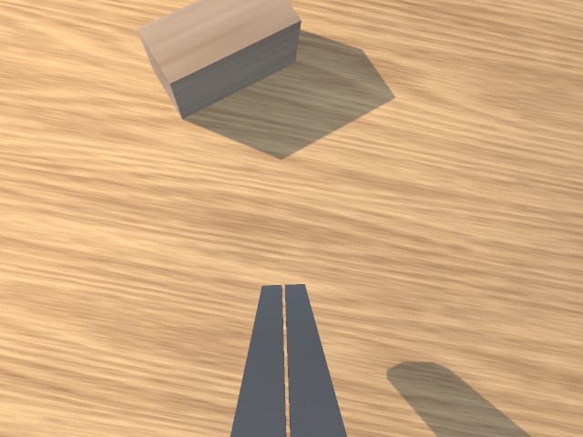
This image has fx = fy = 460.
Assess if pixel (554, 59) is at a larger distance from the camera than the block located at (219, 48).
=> yes
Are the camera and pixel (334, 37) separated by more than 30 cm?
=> no
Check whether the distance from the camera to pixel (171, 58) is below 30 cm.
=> yes
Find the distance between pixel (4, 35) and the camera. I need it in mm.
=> approximately 171 mm
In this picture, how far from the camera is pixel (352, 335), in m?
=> approximately 0.154 m
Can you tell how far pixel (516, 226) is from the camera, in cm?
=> approximately 16.7 cm
